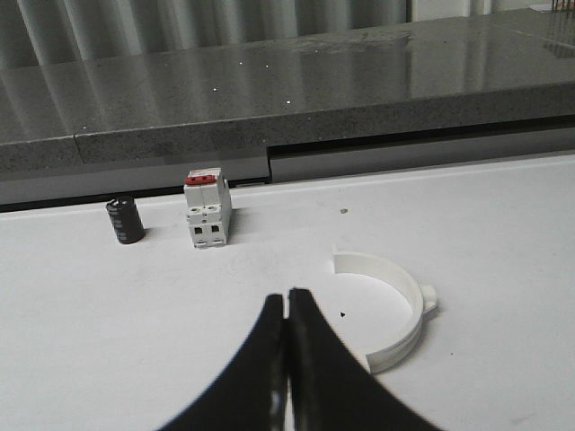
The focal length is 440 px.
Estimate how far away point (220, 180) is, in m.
0.473
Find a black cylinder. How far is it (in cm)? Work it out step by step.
Location: (122, 211)
Endpoints: (117, 198), (133, 242)
Apparent size = sqrt((133 - 117)^2 + (242 - 198)^2) = 47 px
Real size ≈ 5.2 cm
Depth = focal length * real size / apparent size = 440 * 5.2 / 47 = 48.7 cm
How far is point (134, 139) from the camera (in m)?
0.534
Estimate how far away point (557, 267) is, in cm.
38.7
